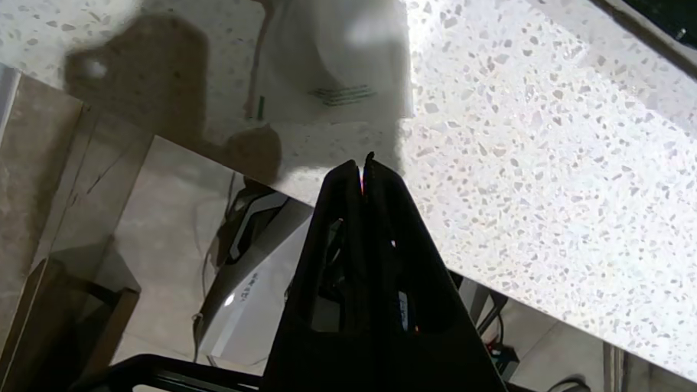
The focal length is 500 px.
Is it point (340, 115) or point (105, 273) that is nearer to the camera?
point (340, 115)

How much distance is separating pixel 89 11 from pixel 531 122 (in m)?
0.188

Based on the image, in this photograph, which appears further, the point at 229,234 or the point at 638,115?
the point at 229,234

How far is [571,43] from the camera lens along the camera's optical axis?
209 millimetres

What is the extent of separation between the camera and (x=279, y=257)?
3.383 ft

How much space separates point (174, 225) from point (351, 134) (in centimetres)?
102.9

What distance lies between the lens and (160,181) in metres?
1.109

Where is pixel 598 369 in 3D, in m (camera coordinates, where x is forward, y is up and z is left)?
(1.517, -0.521, -0.749)

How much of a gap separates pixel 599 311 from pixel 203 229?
1.014 meters

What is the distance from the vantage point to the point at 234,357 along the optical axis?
42.22 inches

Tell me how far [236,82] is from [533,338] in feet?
4.734

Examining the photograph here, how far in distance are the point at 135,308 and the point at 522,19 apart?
47.77 inches

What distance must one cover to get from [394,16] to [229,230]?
3.339ft

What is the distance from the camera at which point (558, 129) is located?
0.226 metres

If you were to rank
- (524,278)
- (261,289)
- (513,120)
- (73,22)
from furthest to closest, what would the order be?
1. (261,289)
2. (524,278)
3. (513,120)
4. (73,22)

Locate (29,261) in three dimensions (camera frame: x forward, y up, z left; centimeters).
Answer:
(51.2, -7.0, 34.3)

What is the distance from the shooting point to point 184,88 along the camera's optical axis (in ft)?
0.661

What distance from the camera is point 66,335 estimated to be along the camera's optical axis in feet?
3.781

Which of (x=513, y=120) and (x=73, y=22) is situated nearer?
(x=73, y=22)

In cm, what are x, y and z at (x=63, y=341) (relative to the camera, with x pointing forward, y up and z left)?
(113.8, -34.8, 68.1)

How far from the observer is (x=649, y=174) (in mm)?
241

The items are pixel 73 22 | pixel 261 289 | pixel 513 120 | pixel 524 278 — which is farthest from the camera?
pixel 261 289

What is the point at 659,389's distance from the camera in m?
1.559
